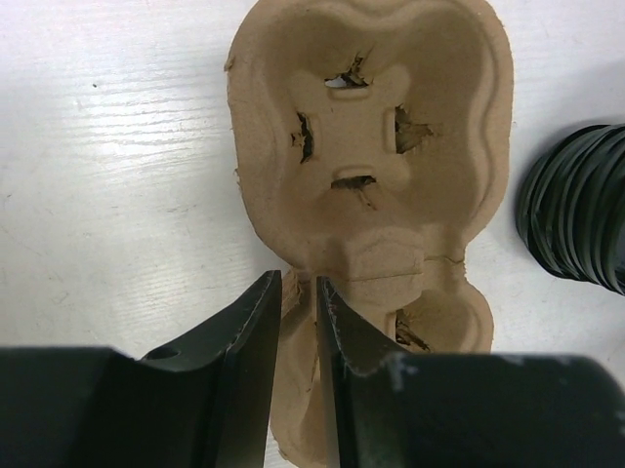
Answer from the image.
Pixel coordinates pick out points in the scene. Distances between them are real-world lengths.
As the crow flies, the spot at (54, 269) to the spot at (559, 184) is 27.2 centimetres.
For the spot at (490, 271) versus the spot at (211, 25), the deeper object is the spot at (490, 271).
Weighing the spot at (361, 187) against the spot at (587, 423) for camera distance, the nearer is the spot at (587, 423).
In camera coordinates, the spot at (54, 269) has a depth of 20.1 centimetres.
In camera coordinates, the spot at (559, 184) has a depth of 20.3 centimetres.
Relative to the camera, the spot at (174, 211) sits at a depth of 20.4 centimetres.
